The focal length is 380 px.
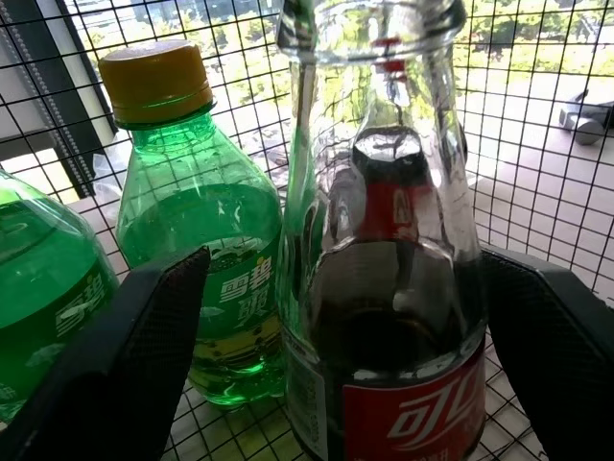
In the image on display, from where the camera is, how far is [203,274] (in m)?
0.093

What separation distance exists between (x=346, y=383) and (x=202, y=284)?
0.041 meters

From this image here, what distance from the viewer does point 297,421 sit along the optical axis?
8.9 cm

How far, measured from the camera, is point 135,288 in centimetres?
7.0

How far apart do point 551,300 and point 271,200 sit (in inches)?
3.63

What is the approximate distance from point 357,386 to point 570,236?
0.258 meters

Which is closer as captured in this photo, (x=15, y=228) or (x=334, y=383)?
(x=334, y=383)

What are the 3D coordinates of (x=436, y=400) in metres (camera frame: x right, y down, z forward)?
(0.025, 0.033, 0.074)

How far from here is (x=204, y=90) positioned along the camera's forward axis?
113mm

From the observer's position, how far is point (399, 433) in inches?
2.96

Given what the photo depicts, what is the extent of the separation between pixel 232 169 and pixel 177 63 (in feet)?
0.117

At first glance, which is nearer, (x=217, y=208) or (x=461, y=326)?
(x=461, y=326)

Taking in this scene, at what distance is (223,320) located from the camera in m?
0.139

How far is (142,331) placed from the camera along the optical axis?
6.2cm

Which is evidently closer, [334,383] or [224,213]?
[334,383]

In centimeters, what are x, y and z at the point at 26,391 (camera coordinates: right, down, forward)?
(-8.7, 5.0, 11.6)

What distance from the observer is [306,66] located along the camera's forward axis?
0.074 meters
